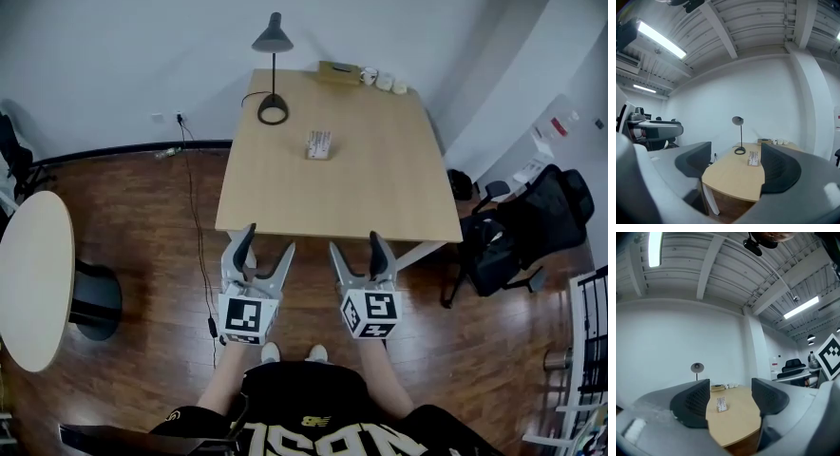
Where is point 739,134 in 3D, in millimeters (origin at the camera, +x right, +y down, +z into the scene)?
(228, 438, 1231)

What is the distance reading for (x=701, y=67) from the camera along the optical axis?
2004 millimetres

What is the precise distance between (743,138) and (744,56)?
1.862m

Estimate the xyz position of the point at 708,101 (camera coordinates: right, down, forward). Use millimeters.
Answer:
(-501, -268, 1712)

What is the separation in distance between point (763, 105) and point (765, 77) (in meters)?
0.589

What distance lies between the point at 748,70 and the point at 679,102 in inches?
112.55

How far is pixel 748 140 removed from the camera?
1.140 metres

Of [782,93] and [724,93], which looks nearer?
[782,93]

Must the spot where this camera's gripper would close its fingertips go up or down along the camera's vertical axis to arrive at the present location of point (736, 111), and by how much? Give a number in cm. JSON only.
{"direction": "up", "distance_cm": 5.6}

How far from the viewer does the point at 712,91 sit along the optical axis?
5.606 ft

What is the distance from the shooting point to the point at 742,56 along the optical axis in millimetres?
1324

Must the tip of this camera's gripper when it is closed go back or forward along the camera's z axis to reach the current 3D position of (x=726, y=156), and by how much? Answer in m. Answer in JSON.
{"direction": "forward", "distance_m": 0.577}

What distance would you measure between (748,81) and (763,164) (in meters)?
1.459

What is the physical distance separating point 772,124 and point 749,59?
1.528m

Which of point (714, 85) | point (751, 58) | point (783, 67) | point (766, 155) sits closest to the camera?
point (766, 155)

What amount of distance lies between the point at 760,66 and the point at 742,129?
1.427 meters

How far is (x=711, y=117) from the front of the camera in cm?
159.8

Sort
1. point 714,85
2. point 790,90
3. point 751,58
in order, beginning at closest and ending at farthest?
1. point 790,90
2. point 751,58
3. point 714,85

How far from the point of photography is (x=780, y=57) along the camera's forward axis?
969mm

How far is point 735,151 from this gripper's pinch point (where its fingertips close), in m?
0.841

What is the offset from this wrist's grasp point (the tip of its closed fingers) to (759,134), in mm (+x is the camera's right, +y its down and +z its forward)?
(555, 346, 959)

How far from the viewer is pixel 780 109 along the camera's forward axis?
0.948m

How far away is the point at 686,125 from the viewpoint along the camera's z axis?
2.089m

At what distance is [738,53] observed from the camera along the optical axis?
1.390 m

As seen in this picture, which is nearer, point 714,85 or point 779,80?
point 779,80

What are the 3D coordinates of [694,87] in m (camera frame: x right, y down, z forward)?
(-1.182, -0.841, 2.146)
